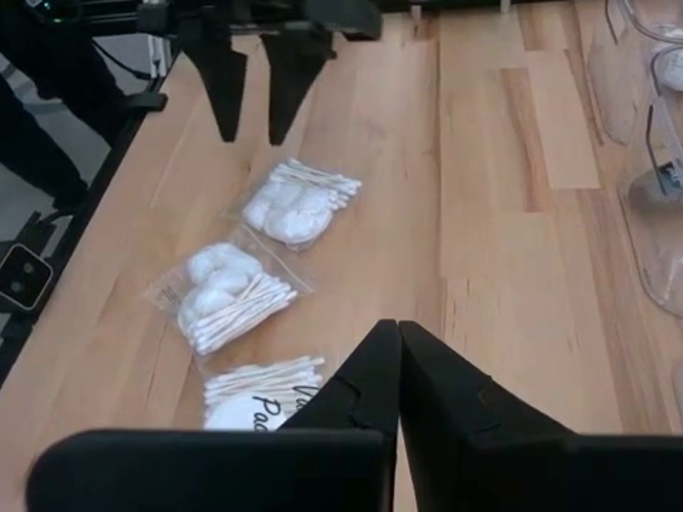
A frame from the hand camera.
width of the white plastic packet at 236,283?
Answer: About 0.097 m.
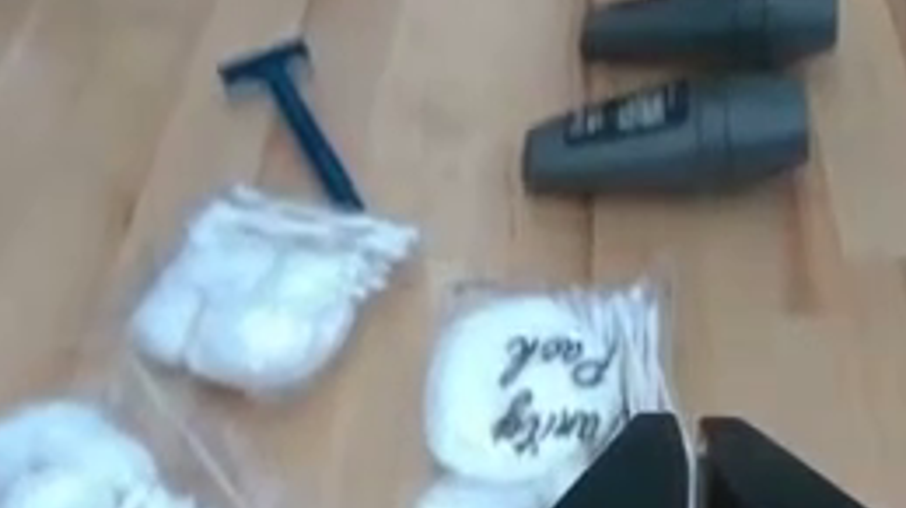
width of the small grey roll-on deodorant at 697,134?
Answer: About 0.038 m.
